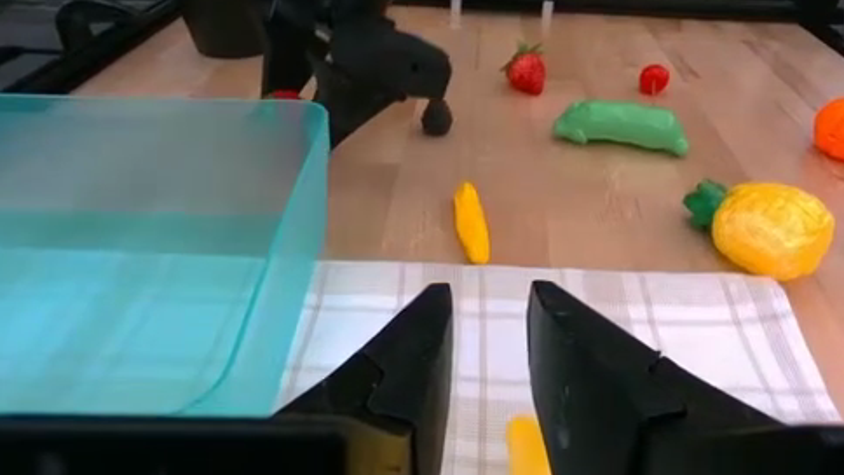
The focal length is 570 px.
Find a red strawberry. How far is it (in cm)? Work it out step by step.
Position in the image: (524, 70)
Endpoints: (522, 92), (527, 46)
Apparent size = sqrt((527 - 522)**2 + (92 - 46)**2) = 46 px
Actual size ~ 3.9 cm
Distance = focal length * actual size / apparent size = 570 * 3.9 / 46 = 48.3 cm
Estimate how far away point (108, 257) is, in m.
0.296
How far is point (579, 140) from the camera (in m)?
0.408
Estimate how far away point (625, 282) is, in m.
0.285
